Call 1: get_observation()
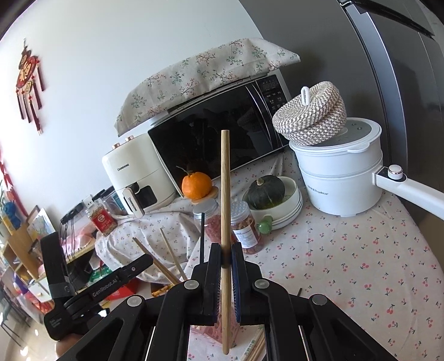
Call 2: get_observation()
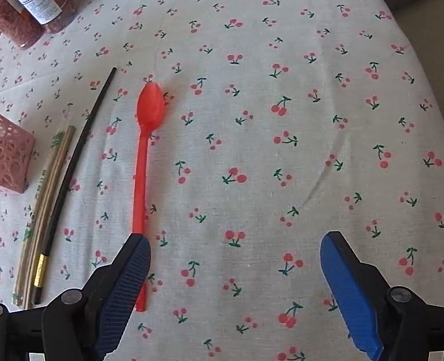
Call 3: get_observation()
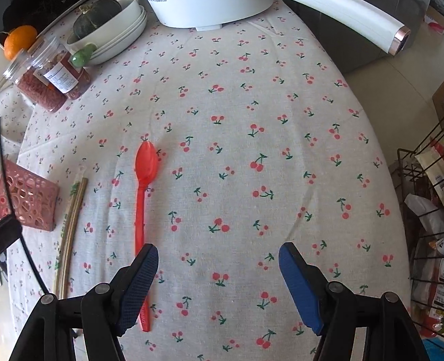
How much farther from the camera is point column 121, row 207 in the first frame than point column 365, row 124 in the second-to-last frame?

0.543m

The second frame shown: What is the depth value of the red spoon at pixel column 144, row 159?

Approximately 0.232m

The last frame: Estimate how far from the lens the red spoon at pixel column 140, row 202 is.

Approximately 0.189m

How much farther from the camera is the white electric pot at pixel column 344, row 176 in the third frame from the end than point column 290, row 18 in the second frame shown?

0.068m

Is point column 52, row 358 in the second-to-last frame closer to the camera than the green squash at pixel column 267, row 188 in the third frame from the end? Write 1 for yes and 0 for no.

1

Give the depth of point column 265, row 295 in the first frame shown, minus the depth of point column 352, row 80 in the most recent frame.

-0.484m

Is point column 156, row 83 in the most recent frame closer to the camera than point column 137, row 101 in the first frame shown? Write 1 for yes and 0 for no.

1

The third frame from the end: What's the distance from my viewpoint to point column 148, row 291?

Approximately 0.850m

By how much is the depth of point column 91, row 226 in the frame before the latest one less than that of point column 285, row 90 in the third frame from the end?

0.300m

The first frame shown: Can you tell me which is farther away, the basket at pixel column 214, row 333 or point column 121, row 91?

Point column 121, row 91

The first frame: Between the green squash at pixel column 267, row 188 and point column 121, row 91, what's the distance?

Approximately 0.829m

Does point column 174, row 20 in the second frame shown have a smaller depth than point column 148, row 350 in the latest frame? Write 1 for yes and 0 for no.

0

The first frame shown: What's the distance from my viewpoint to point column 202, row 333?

Approximately 0.179m

